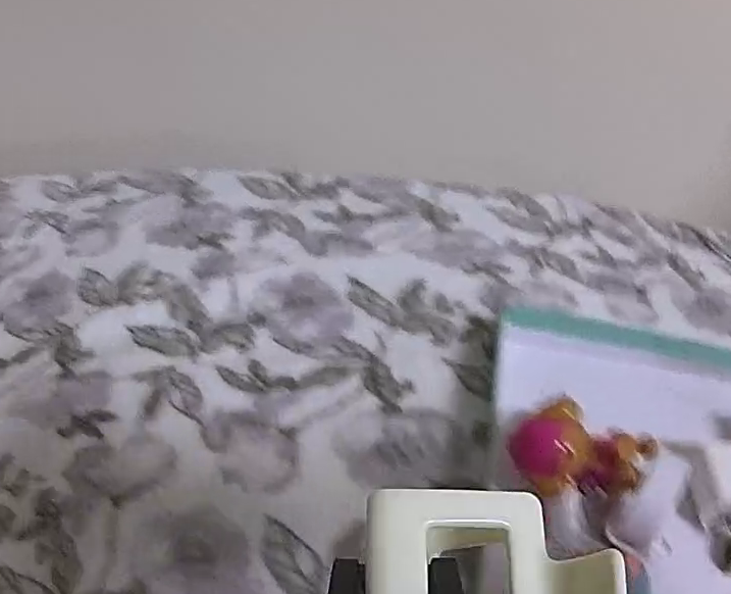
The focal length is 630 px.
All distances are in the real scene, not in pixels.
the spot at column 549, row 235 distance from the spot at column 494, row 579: 43.0 centimetres
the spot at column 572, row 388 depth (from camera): 36.9 centimetres
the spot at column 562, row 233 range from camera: 50.5 centimetres
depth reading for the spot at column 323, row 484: 31.8 centimetres
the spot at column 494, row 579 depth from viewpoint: 10.4 centimetres
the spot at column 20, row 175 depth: 60.0 centimetres
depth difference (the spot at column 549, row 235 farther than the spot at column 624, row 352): 12.0 centimetres
